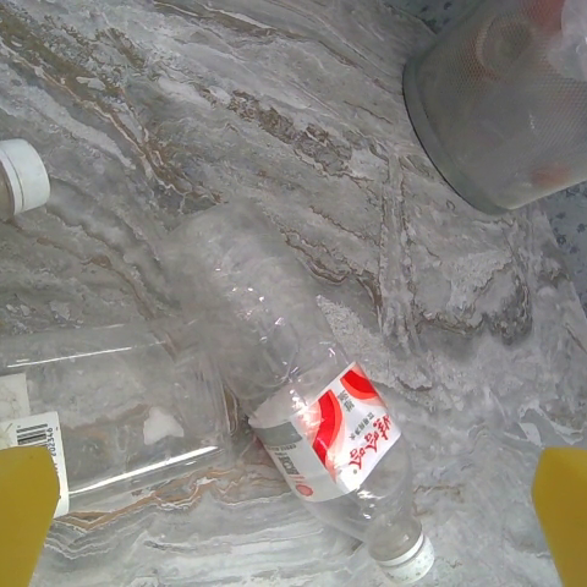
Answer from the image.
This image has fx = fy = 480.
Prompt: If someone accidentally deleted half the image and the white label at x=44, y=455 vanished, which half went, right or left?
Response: left

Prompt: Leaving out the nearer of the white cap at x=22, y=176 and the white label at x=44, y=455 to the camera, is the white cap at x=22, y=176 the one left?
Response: yes

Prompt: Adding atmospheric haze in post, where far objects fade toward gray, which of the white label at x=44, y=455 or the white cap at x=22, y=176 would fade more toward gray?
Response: the white cap

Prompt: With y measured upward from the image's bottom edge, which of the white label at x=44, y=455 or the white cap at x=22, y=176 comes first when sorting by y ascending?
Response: the white label

